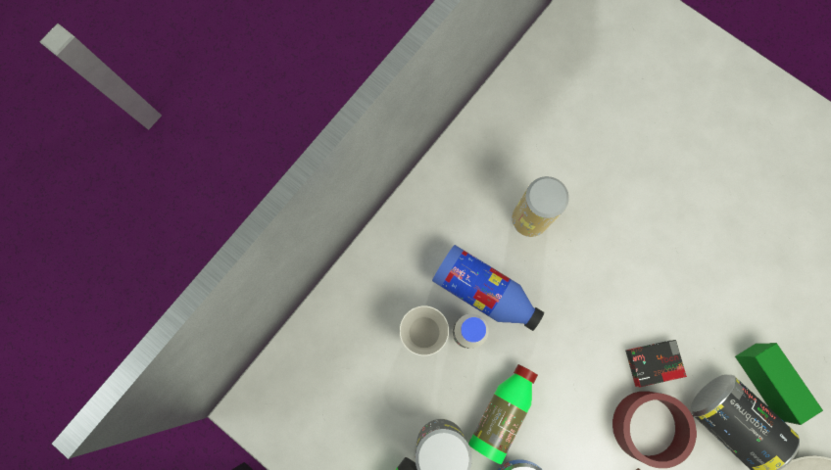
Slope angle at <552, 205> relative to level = 0°
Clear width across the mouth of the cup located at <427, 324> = 6.1 centimetres
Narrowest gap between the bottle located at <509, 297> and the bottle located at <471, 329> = 1.1 centimetres
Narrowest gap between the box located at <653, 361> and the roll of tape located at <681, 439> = 0.7 centimetres
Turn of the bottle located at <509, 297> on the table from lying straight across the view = 32°
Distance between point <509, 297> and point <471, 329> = 9.0 centimetres
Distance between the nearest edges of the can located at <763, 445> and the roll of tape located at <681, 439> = 0.6 centimetres
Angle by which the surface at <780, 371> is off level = 0°
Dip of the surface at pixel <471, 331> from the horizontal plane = 0°
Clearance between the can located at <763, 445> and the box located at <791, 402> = 0.8 centimetres
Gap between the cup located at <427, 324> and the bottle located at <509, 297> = 3.8 centimetres
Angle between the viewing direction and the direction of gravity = 11°
